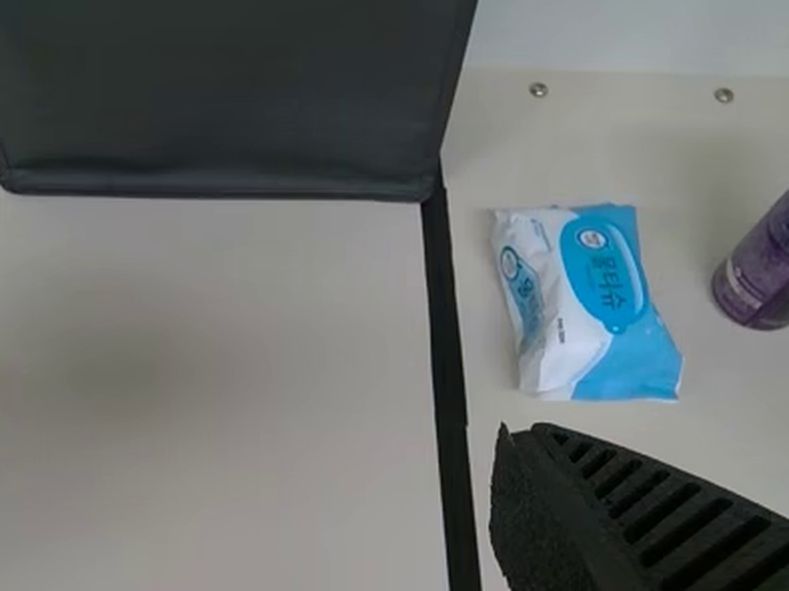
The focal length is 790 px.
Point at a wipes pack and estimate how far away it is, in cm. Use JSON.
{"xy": [595, 343], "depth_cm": 43.8}
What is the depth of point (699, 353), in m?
0.495
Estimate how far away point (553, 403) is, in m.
0.479
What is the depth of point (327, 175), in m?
0.533
